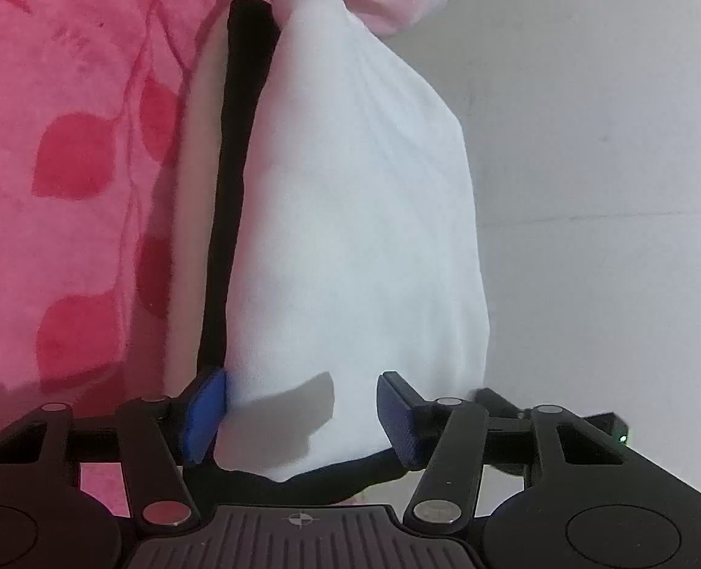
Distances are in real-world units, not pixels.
Pixel (x=635, y=143) and pixel (x=660, y=255): distance?
Answer:
Around 281 millimeters.
By how much does the camera's distance to pixel (x=635, y=143) exceed its distance to pixel (x=242, y=43)?
Answer:
Around 712 millimeters.
how far between pixel (x=553, y=225) and pixel (x=242, y=43)
Answer:
Around 985 millimeters.
I'd like the distance from the camera to pixel (x=262, y=178).
Answer:
Around 170 millimeters.
